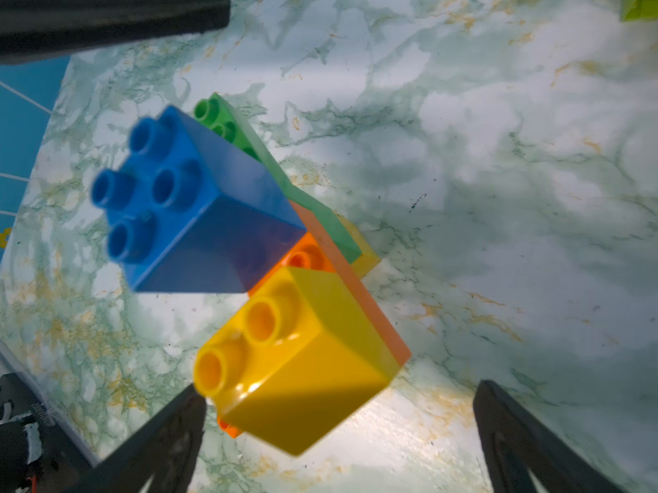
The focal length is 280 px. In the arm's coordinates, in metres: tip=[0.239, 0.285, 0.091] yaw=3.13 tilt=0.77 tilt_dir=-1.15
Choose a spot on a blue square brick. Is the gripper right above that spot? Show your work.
Blue square brick: at (196, 213)
Where the gripper would land: (334, 398)
Error right in the picture ≈ -0.008 m
Error up in the picture ≈ 0.046 m
Picture right, in the arm's axes = (cos(yaw), sin(yaw)) = (cos(3.13), sin(3.13)) = (-1.000, 0.012)
Picture up, in the arm's axes = (-sin(yaw), cos(yaw)) = (-0.012, -1.000)
Move = error right · picture right + error up · picture up = -0.008 · (-1.000, 0.012) + 0.046 · (-0.012, -1.000) = (0.007, -0.046) m
New position = tip + move = (0.239, 0.285) + (0.007, -0.046) = (0.246, 0.239) m
Distance to move = √(0.007² + (-0.046)²) = 0.047 m
Lined up (within 0.02 m)? 0.047 ≥ 0.02, so no
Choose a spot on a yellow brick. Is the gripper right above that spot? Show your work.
Yellow brick: at (299, 359)
Where the gripper would land: (334, 398)
Error right in the picture ≈ 0.010 m, ignoring height (the point only appears left of the landing spot because of the viewpoint)
Error up in the picture ≈ 0.019 m
Picture right, in the arm's axes = (cos(yaw), sin(yaw)) = (cos(3.13), sin(3.13)) = (-1.000, 0.012)
Picture up, in the arm's axes = (-sin(yaw), cos(yaw)) = (-0.012, -1.000)
Move = error right · picture right + error up · picture up = 0.010 · (-1.000, 0.012) + 0.019 · (-0.012, -1.000) = (-0.010, -0.019) m
New position = tip + move = (0.239, 0.285) + (-0.010, -0.019) = (0.229, 0.266) m
Distance to move = √((-0.010)² + (-0.019)²) = 0.021 m
Lined up (within 0.02 m)? 0.021 ≥ 0.02, so no
